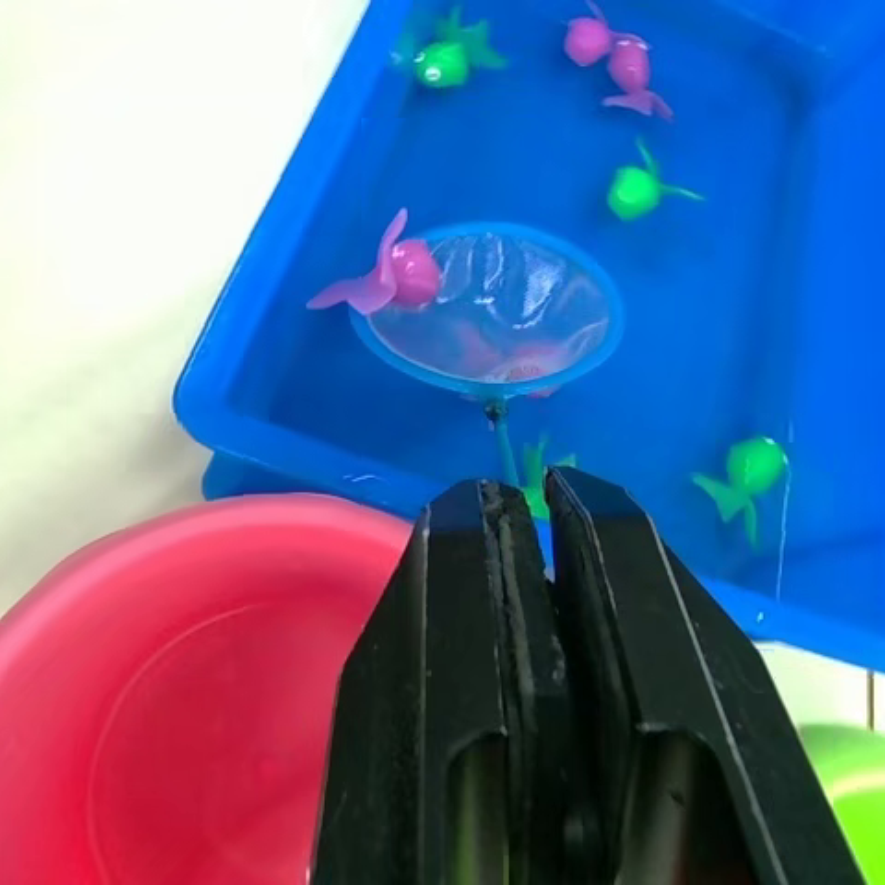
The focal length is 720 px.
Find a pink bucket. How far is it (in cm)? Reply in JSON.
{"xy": [129, 732], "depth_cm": 18.3}
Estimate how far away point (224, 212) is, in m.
0.245
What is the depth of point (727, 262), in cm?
28.6
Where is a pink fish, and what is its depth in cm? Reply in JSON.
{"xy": [629, 65], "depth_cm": 29.5}
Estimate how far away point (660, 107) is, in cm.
30.1
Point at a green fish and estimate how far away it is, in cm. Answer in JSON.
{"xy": [756, 465], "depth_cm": 24.4}
